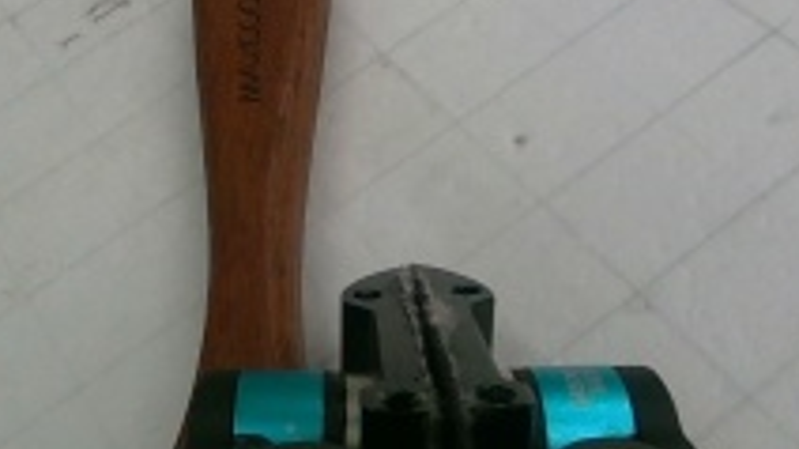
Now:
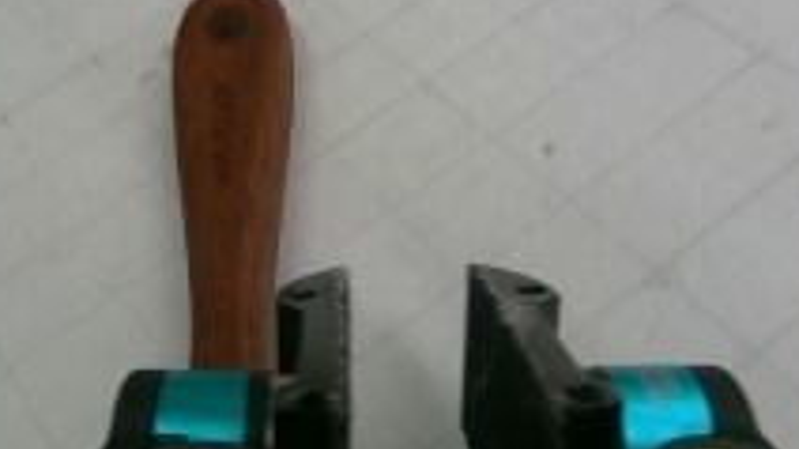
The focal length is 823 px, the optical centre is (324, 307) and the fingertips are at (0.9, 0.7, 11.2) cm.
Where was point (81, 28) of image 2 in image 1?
out of view
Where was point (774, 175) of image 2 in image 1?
[780, 179]
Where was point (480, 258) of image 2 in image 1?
[427, 262]
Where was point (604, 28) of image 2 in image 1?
out of view
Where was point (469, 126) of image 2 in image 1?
[431, 110]
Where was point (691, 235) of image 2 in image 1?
[681, 250]
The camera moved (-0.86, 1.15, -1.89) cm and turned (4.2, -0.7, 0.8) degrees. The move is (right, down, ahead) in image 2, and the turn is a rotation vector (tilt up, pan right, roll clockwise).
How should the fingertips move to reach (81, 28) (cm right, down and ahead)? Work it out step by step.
In image 1: out of view, so can't triangulate
Depth ≈ 18.9 cm
Right of the camera = (x − centre x) × depth ÷ focal length = (81 − 324) × 18.9 ÷ 823 = -5.6 cm
Down from the camera = (y − centre y) × depth ÷ focal length = (28 − 307) × 18.9 ÷ 823 = -6.4 cm
Offset = (right, down, depth) − fingertips = (-5.6, -6.4, 18.9) − (0.9, 0.7, 11.2) = (-6.5, -7.1, 7.7) cm
Between the fingers? no
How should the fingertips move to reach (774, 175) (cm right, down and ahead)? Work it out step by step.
In image 1: (780, 179)
Lens distortion: small
With the camera's turn undone = (780, 179) rotated by (-4.2, 0.7, -0.8) degrees = (788, 233)
Disparity in y = 233 − 175 = 58 px
Pixels from centre = 233 − 307 = -74 px
Depth = (focal length × move down − pixels from centre × move ahead) ÷ disparity = (823 × 1.15 − (-74) × (-1.89)) ÷ 58 = (946.45 − 139.86) ÷ 58 = 806.59 ÷ 58 = 13.9 cm
Right of the camera = (x − centre x) × depth ÷ focal length = (774 − 324) × 13.9 ÷ 823 = 7.6 cm
Down from the camera = (y − centre y) × depth ÷ focal length = (175 − 307) × 13.9 ÷ 823 = -2.2 cm
Offset = (right, down, depth) − fingertips = (7.6, -2.2, 13.9) − (0.9, 0.7, 11.2) = (6.7, -2.9, 2.7) cm
Between the fingers? no
